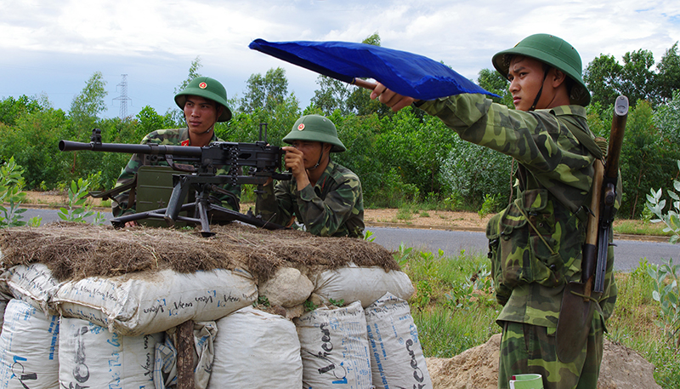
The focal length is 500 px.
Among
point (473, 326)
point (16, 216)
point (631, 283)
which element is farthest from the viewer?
point (631, 283)

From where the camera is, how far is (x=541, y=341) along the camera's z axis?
83.4 inches

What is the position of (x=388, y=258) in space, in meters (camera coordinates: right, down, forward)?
(0.28, 0.37, 2.86)

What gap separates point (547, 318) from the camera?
6.92 ft

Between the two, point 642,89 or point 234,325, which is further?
point 642,89

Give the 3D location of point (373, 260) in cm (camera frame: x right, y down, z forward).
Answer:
(19, 37, 275)

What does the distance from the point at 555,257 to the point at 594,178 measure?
38 centimetres

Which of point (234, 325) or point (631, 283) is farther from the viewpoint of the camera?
point (631, 283)

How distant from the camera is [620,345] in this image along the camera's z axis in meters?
3.67

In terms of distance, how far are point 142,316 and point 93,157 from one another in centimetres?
1673

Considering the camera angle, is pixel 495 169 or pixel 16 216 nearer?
pixel 16 216

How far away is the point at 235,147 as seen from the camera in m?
3.04

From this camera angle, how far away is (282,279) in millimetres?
2357

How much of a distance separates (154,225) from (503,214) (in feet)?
7.05

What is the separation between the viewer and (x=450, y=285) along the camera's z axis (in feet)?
20.3

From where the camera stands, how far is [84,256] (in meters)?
2.07

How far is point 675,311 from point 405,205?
1200 centimetres

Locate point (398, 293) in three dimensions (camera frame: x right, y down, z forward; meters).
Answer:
(0.34, 0.57, 2.86)

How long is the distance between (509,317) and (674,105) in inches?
769

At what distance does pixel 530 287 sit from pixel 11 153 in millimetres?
20856

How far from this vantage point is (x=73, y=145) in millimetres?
2590

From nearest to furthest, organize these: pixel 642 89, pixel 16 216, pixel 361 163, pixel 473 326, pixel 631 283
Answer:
pixel 16 216, pixel 473 326, pixel 631 283, pixel 361 163, pixel 642 89

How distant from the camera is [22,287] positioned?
2.22 meters
